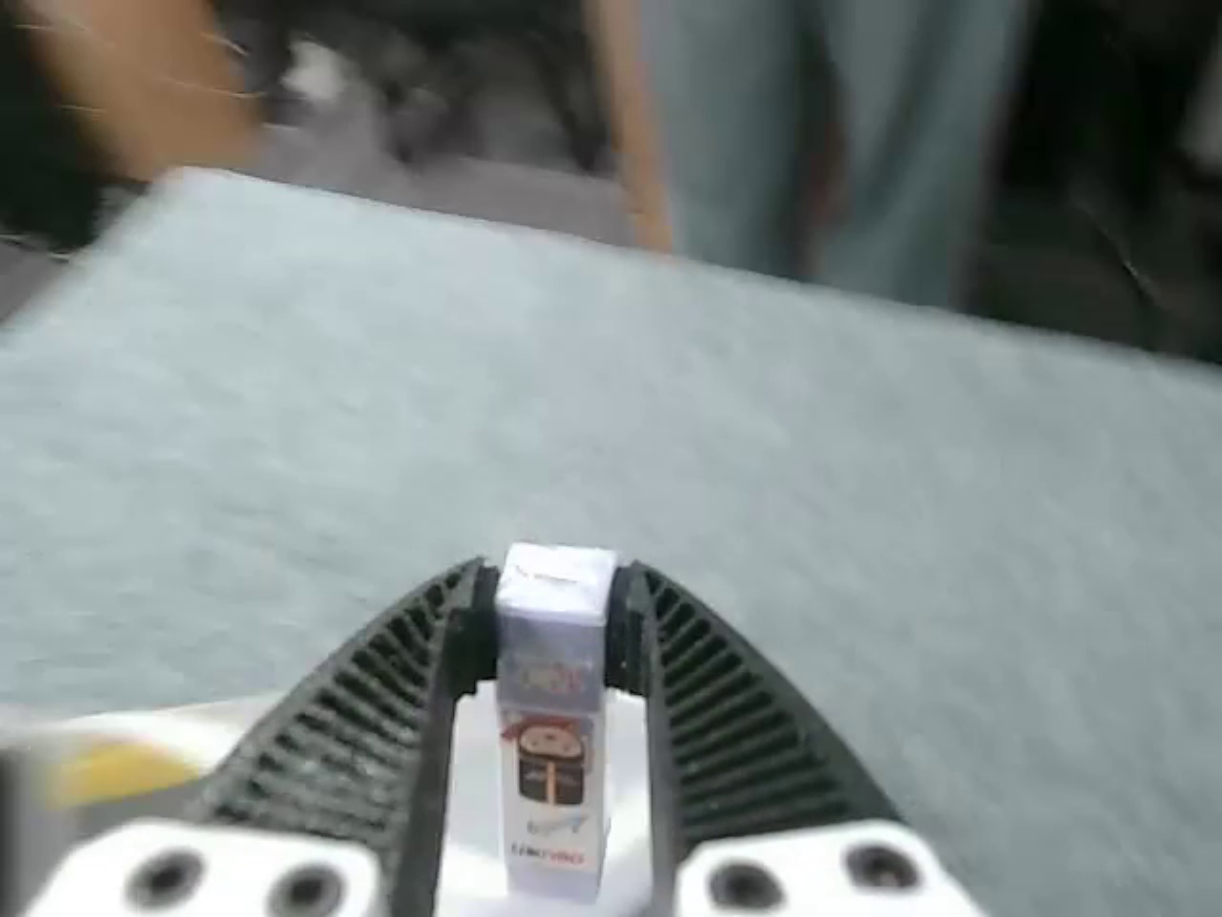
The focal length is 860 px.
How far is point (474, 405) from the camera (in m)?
0.516
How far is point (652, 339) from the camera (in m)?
0.523
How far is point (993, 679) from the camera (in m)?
0.372
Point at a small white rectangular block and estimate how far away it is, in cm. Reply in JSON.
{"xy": [556, 755], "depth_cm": 13.9}
